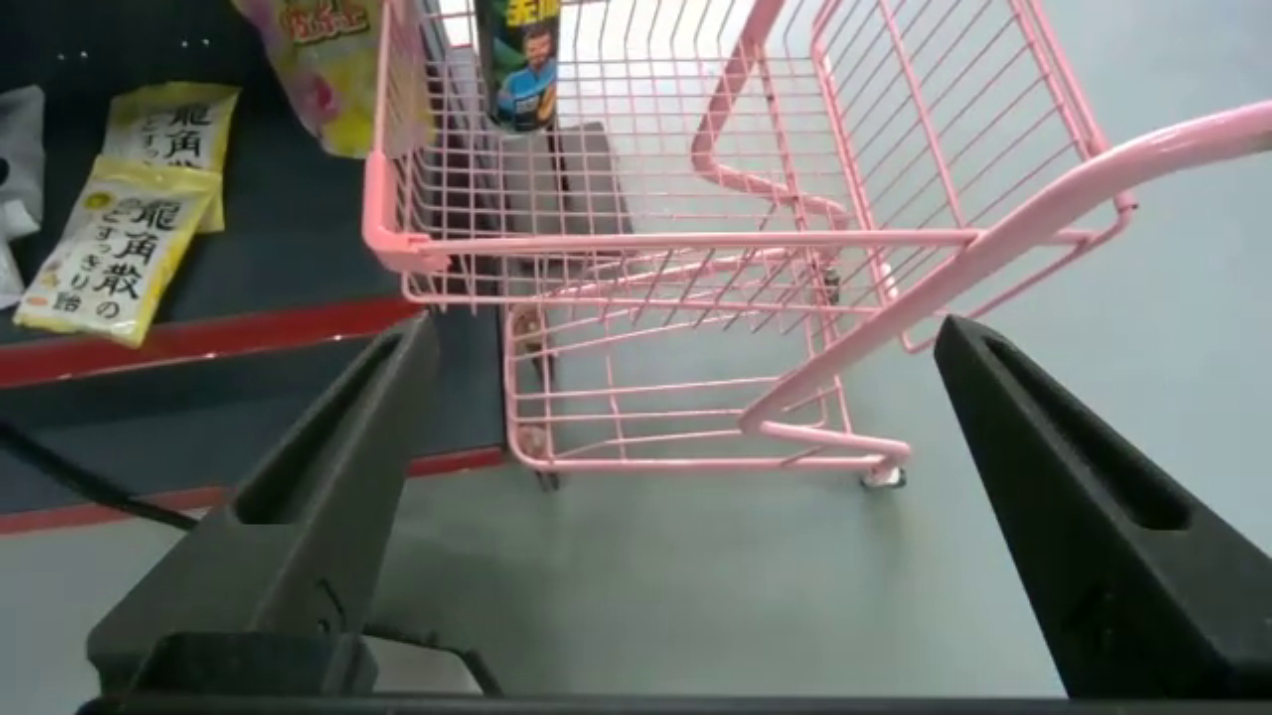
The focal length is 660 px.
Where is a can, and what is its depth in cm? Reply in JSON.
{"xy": [519, 98], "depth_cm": 56.0}
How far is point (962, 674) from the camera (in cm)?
103.5
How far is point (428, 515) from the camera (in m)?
1.08
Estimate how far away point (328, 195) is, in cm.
68.1
